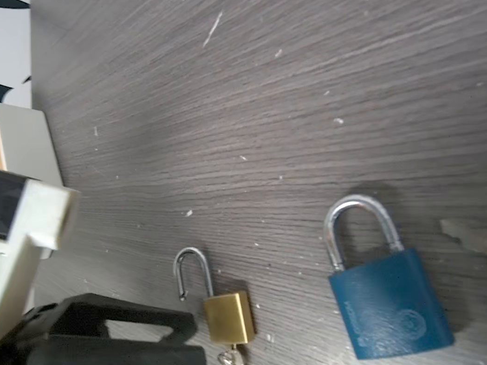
If the camera panned left, would the blue padlock's distance from the centre of the view grow?
Answer: Yes
If this photo were flipped top-to-bottom, on which side of centre would the blue padlock be: right or left?
Answer: Right
